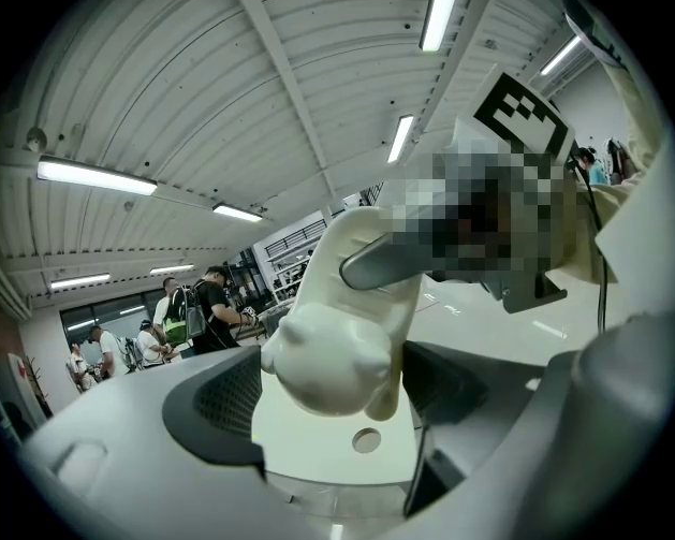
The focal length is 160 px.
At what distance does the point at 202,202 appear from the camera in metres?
1.879

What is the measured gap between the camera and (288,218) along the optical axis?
4.304 m

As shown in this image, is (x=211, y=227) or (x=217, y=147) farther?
(x=211, y=227)

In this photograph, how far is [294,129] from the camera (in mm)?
1588

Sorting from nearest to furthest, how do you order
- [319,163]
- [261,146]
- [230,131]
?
[230,131] < [261,146] < [319,163]

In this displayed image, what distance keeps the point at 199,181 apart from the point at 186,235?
1547mm

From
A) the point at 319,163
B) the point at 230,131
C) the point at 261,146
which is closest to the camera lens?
the point at 230,131

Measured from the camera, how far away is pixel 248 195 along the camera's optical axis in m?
2.553

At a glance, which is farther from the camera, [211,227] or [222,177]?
[211,227]

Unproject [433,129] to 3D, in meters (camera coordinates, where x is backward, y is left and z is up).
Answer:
(-2.291, -1.864, 2.730)

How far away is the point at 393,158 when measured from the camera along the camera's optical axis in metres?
2.595

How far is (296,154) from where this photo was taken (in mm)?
2089

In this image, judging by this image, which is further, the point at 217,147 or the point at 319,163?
the point at 319,163

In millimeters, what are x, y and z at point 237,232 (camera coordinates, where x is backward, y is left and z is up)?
(-3673, 2521, 950)

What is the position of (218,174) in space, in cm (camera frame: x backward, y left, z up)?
(-168.9, 158.8, 127.9)

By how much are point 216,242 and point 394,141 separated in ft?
14.530

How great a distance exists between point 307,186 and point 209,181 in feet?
6.347

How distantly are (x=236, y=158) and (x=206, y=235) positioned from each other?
7.207ft

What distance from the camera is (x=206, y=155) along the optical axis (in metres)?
1.291

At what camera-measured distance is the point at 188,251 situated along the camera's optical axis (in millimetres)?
3055

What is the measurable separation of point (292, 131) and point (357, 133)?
42.88 inches

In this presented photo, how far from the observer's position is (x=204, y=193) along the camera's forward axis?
1861 mm

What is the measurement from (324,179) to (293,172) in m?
0.895
